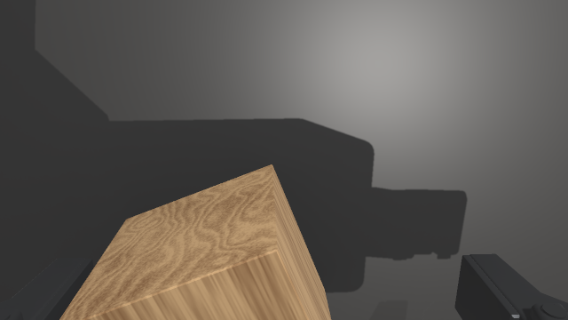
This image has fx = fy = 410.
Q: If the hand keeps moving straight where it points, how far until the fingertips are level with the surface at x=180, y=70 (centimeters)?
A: 2.3 centimeters
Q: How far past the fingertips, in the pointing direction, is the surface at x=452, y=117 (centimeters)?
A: 2.6 centimeters
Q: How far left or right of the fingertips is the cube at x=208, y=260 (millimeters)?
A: Left by 15 millimeters
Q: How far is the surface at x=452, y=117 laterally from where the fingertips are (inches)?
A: Right by 2.2 inches
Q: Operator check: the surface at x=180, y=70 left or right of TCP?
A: Left
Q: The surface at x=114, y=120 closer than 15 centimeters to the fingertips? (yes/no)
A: Yes
